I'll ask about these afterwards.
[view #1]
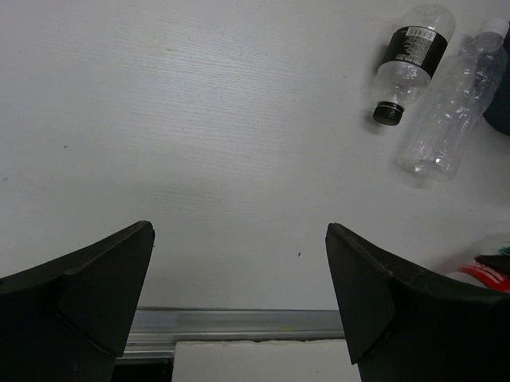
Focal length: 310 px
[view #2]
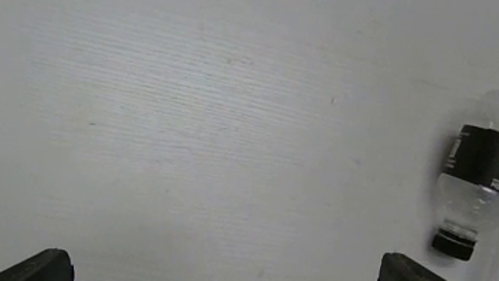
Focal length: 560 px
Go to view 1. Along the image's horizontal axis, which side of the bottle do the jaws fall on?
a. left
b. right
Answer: a
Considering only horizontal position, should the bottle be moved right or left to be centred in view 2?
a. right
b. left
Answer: b
